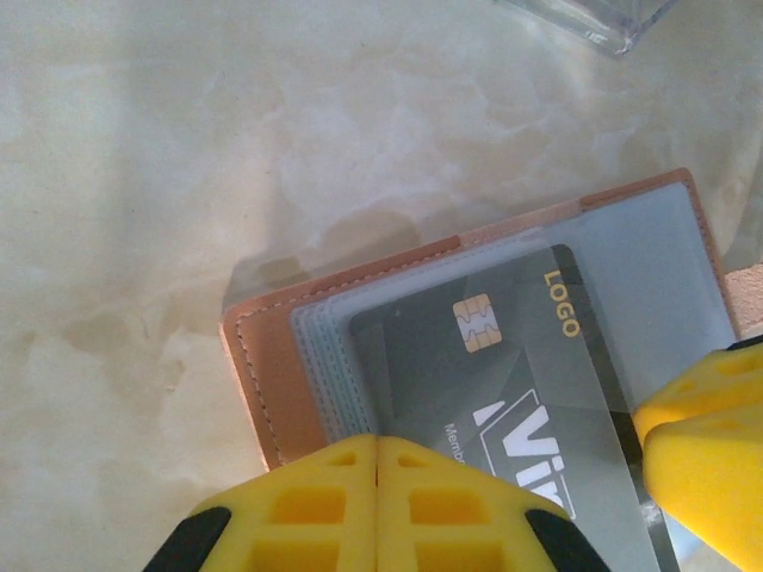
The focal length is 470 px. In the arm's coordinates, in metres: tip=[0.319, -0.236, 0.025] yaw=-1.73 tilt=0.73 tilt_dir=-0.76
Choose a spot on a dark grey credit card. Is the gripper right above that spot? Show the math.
Dark grey credit card: at (477, 358)
Going straight down, the gripper lands at: (355, 450)
Gap right in the picture ≈ 0.020 m
Gap up in the picture ≈ 0.020 m
Picture right, in the arm's axes = (cos(yaw), sin(yaw)) = (cos(-1.73), sin(-1.73)) = (-0.159, -0.987)
Picture up, in the arm's axes = (-sin(yaw), cos(yaw)) = (0.987, -0.159)
Move = gap right × picture right + gap up × picture up = 0.020 × (-0.159, -0.987) + 0.020 × (0.987, -0.159) = (0.017, -0.023) m
New position = tip + move = (0.319, -0.236) + (0.017, -0.023) = (0.336, -0.259) m
Length of the move = √(0.017² + (-0.023)²) = 0.029 m
Lined up (within 0.02 m)? 0.029 ≥ 0.02, so no
